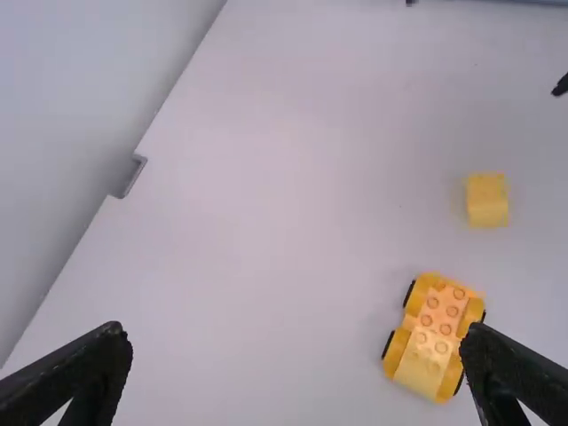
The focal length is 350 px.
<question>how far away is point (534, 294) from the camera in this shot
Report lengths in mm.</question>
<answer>290 millimetres.</answer>
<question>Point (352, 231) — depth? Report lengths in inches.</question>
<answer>Somewhere near 13.8 inches.</answer>
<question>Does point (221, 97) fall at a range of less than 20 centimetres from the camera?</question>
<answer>no</answer>
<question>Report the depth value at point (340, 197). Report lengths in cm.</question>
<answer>It's 36.8 centimetres away.</answer>
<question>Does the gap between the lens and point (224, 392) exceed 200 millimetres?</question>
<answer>yes</answer>
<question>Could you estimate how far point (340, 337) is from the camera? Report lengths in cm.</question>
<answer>I'd say 32.0 centimetres.</answer>
